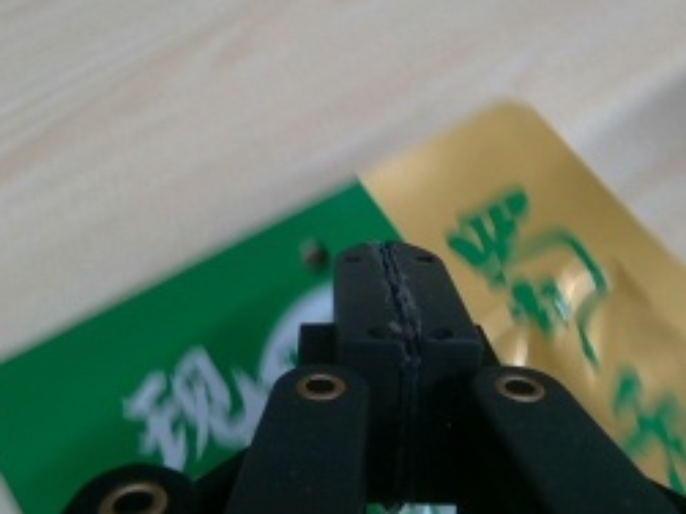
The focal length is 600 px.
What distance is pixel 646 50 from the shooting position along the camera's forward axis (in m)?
0.203

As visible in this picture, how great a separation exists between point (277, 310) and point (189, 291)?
0.022 meters

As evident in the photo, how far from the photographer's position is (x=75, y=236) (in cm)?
16.5

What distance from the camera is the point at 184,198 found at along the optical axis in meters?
0.172

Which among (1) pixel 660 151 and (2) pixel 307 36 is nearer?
(1) pixel 660 151

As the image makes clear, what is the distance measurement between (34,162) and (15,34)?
60 mm

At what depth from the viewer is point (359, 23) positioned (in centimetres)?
20.8

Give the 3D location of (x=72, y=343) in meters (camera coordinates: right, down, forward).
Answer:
(-0.061, 0.019, 0.133)

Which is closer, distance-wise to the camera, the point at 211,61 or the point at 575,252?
the point at 575,252

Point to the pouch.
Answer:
[572,266]

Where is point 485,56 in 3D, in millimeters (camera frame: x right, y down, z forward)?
(48, -68, 201)

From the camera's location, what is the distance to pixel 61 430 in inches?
4.90

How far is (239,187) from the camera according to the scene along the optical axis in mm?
174

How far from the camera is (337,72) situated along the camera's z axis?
197mm

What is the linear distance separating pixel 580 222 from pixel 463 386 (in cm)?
10.8

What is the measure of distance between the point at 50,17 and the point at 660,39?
8.45 inches

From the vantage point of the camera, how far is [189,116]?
187 millimetres

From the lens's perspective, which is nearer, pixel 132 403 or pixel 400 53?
pixel 132 403
